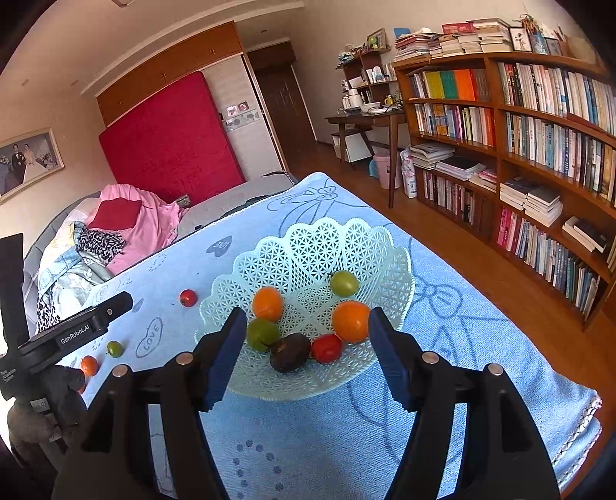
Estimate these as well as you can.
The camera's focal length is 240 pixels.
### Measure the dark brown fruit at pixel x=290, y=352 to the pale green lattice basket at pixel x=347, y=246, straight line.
0.140 m.

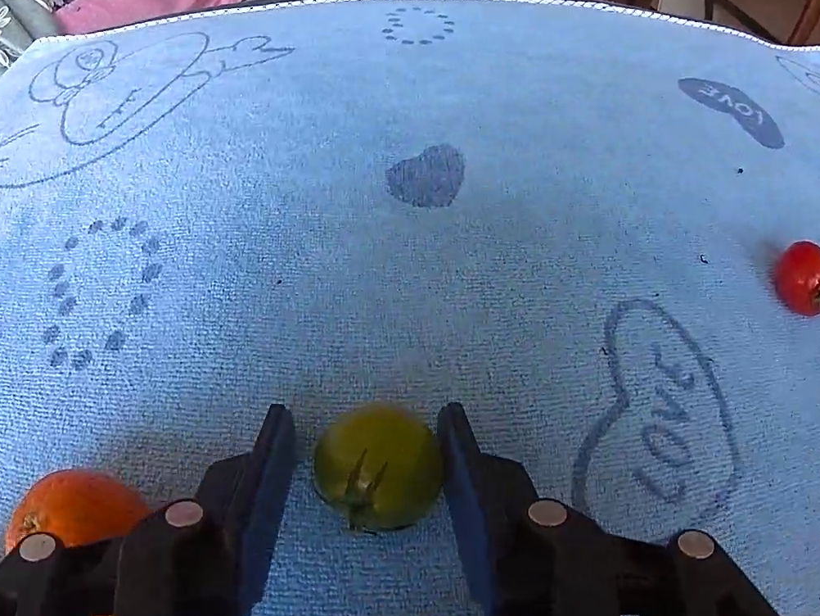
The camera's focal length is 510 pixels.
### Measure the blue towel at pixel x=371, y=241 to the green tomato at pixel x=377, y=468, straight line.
0.088 m.

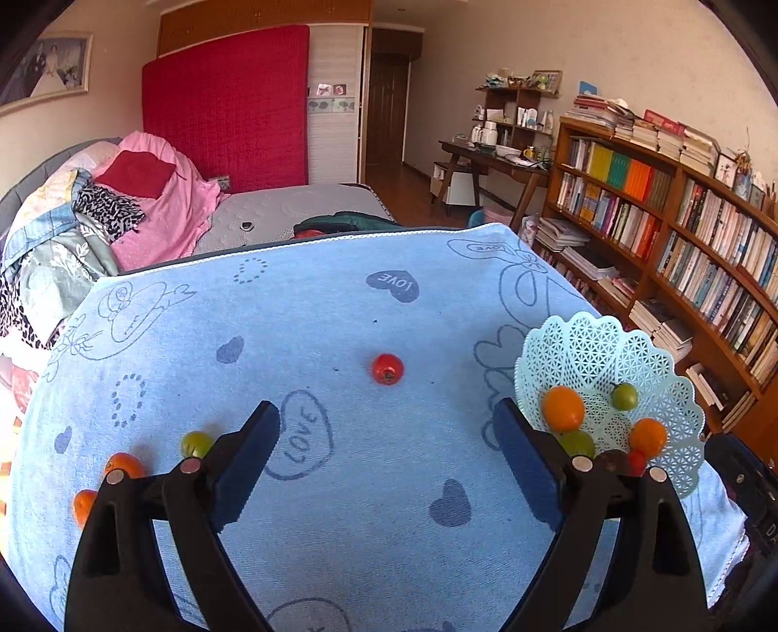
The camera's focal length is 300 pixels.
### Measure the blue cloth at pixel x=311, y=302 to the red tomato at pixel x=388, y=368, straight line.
0.146 m.

